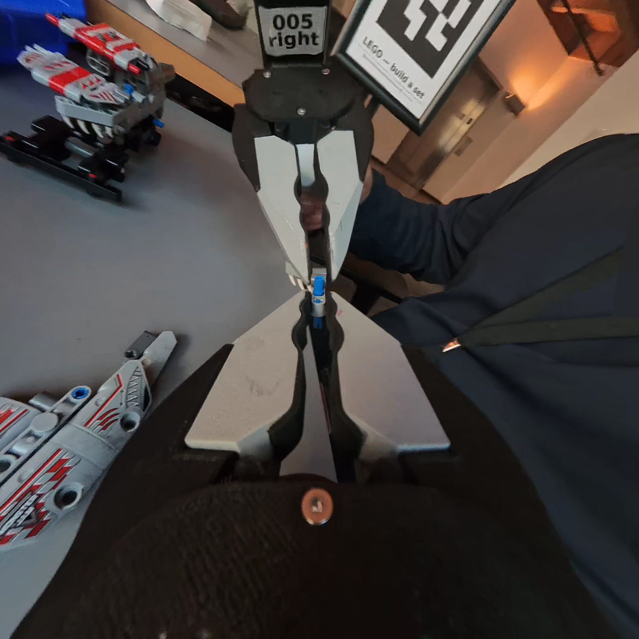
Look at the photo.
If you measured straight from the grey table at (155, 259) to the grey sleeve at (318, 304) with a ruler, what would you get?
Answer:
15.4 centimeters
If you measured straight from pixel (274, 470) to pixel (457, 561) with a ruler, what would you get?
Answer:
12.2 centimeters
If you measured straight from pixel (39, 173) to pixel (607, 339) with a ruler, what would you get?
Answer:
42.5 centimeters
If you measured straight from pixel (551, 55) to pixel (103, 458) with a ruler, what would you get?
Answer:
667.4 centimeters
